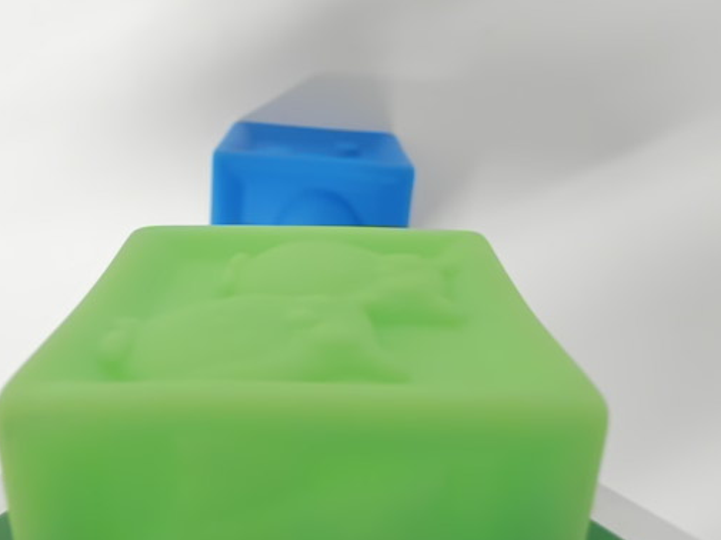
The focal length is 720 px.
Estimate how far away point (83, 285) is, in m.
0.26
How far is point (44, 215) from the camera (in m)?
0.25
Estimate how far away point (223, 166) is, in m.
0.19
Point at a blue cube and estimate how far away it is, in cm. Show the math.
Location: (279, 175)
Opposite edges: (212, 172), (412, 176)
Size in the image = √((412 - 212)² + (176 - 172)²) = 200 px
Real size ≈ 5.4 cm
Distance from the camera = focal length × real size / size in the image = 720 × 5.4 / 200 = 19.4 cm
